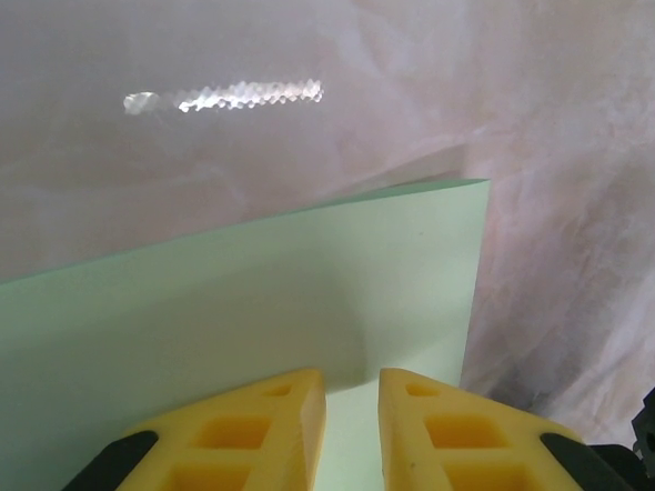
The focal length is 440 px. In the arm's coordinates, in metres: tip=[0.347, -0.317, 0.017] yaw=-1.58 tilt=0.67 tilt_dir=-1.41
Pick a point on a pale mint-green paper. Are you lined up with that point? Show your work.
Pale mint-green paper: pixel (354, 286)
Where the gripper would land, going straight down: (344, 385)
Error right in the image: about 0.002 m
Error up in the image: about 0.024 m
Image right, in the arm's axes = (cos(yaw), sin(yaw)) = (cos(-1.58), sin(-1.58)) = (-0.009, -1.000)
Image up, in the arm's axes = (-sin(yaw), cos(yaw)) = (1.000, -0.009)
Move = error right * image right + error up * image up = 0.002 * (-0.009, -1.000) + 0.024 * (1.000, -0.009) = (0.024, -0.002) m
Target = tip + move = (0.347, -0.317) + (0.024, -0.002) = (0.371, -0.319) m
Length of the move = sqrt(0.024^2 + (-0.002)^2) = 0.024 m
Lined up (within 0.02 m)? 0.024 >= 0.02, so no
